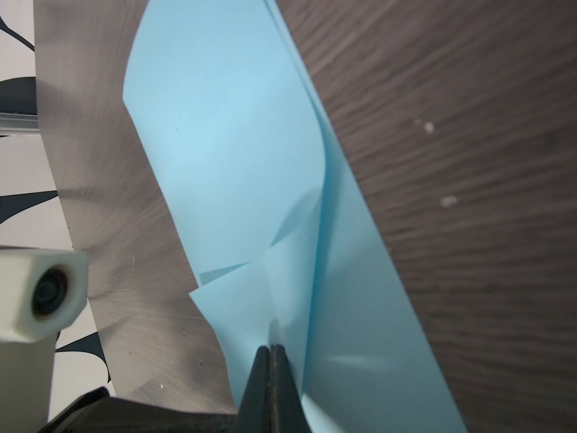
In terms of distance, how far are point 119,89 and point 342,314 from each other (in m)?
0.181

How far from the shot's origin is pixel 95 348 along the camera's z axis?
1.742 ft

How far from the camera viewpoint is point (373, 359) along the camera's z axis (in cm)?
6.6

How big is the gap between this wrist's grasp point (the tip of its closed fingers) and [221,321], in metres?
0.034

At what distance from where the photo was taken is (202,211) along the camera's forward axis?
109mm

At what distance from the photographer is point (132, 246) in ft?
0.652

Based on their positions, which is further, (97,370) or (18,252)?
(97,370)

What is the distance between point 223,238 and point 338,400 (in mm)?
68

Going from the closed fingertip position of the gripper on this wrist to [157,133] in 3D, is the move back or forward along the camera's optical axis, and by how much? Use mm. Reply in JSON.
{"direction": "forward", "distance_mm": 32}

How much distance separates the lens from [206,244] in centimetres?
11.3

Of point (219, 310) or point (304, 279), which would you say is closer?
point (304, 279)

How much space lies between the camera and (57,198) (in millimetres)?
526

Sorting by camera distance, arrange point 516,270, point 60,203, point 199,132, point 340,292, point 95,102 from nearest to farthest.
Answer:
point 516,270 → point 340,292 → point 199,132 → point 95,102 → point 60,203

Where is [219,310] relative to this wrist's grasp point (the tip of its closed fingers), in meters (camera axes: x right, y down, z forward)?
(-0.027, -0.009, 0.020)

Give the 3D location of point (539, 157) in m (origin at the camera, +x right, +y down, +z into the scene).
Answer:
(0.040, -0.009, 0.041)

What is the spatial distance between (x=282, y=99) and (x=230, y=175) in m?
0.034

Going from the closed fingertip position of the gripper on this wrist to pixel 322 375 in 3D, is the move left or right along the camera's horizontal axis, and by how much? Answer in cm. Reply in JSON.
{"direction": "right", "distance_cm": 1.8}

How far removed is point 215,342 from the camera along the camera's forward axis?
0.129m

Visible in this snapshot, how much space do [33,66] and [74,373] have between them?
1.916ft

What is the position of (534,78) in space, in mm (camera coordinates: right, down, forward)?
(38, -20, 40)

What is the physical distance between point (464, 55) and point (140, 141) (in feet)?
0.521

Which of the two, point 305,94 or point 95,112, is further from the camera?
point 95,112

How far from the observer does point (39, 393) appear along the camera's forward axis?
8.9cm

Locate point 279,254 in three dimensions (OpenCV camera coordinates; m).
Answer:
(-0.003, 0.012, 0.081)

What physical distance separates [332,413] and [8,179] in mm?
751

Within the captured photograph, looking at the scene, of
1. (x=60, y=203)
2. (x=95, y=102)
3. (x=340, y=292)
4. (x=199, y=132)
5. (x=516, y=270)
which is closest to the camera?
(x=516, y=270)

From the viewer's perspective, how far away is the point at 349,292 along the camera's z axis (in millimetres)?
67
